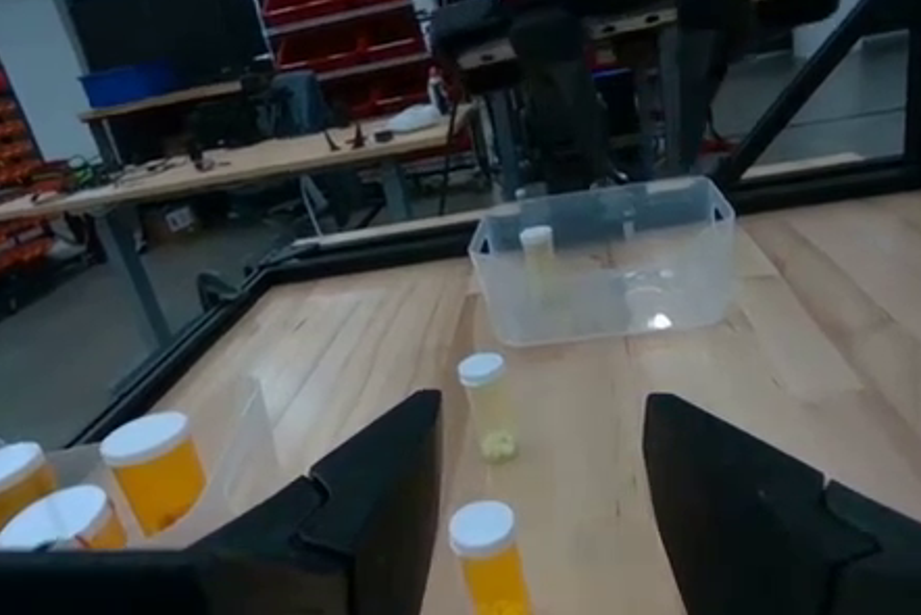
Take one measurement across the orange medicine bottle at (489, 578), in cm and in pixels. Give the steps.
Real span: about 2.2 cm
Edges: (467, 583), (522, 572)
Span in the image = sqrt((522 - 467)^2 + (583 - 572)^2) = 56 px
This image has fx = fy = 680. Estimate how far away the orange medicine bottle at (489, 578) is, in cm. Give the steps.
Distance = focal length * real span / span in the image = 680 * 2.2 / 56 = 26.7 cm
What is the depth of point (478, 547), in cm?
25.6
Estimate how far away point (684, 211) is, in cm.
52.5
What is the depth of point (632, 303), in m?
0.50
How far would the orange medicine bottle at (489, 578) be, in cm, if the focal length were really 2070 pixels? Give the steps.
Distance = focal length * real span / span in the image = 2070 * 2.2 / 56 = 81.3 cm
